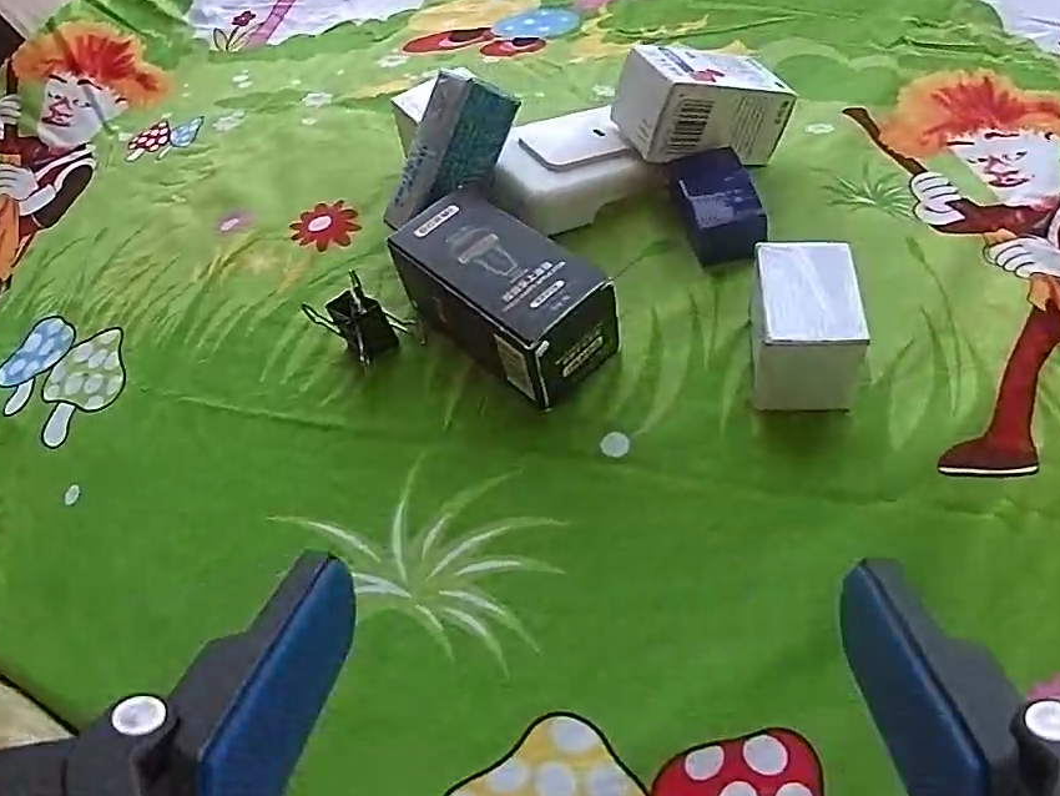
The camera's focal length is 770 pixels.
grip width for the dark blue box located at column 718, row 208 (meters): 0.033
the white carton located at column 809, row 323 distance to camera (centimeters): 23.9
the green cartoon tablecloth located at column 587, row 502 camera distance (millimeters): 252
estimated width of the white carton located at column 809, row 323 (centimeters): 3.7
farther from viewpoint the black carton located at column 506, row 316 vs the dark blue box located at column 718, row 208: dark blue box
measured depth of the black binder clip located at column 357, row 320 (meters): 0.282
